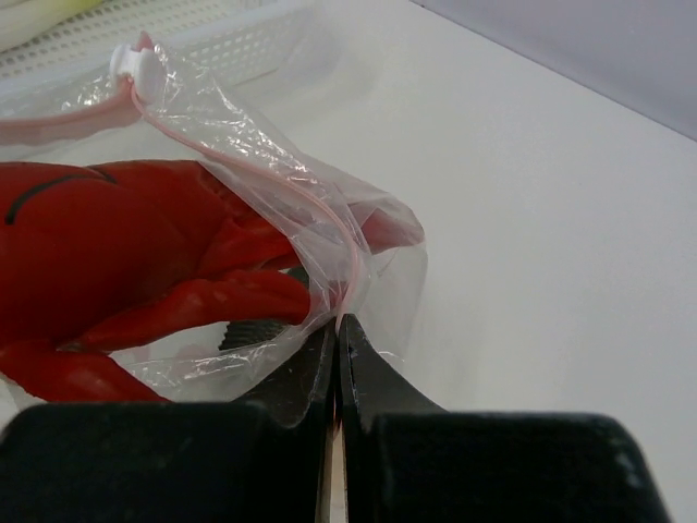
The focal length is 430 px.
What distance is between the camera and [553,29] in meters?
0.534

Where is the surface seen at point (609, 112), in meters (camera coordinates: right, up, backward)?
(0.335, 0.196, -0.542)

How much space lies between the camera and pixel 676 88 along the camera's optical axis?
0.535m

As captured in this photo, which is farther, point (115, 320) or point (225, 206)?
point (225, 206)

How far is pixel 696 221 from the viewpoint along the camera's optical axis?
487 millimetres

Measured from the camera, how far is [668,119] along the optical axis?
1.846 feet

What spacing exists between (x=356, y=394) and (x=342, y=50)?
0.485 metres

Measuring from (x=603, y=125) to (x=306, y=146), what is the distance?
0.382m

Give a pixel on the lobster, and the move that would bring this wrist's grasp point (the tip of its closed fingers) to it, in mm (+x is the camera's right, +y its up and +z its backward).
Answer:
(109, 251), offset (-68, 24, 22)

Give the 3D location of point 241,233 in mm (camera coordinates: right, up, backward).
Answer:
(-42, 12, -166)

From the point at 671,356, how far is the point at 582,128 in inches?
11.03

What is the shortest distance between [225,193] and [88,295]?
2.59 inches

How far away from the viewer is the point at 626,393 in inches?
14.55

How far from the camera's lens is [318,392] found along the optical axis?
8.2 cm

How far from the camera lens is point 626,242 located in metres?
0.449

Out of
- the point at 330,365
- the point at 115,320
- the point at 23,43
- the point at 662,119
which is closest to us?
the point at 330,365

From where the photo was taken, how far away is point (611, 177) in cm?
48.9

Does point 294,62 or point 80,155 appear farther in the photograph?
point 294,62
